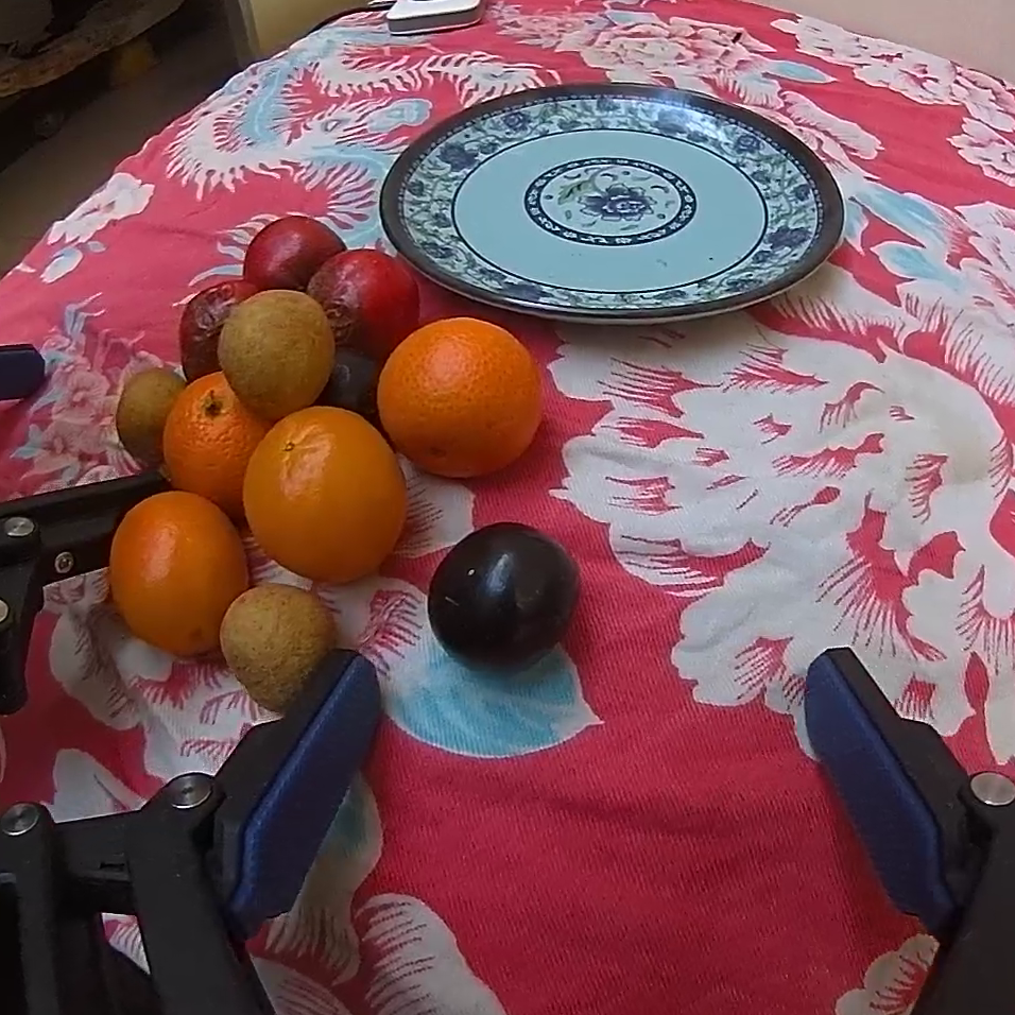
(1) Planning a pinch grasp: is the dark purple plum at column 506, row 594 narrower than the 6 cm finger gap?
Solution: yes
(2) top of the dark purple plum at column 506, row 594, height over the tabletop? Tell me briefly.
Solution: Its top is 2.2 cm up.
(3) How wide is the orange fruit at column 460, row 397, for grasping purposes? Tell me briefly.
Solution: I'd estimate 3.4 cm.
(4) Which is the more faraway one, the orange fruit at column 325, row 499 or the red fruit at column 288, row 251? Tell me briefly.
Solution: It's the red fruit.
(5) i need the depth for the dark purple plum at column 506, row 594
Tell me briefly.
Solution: Estimated at 10.7 cm.
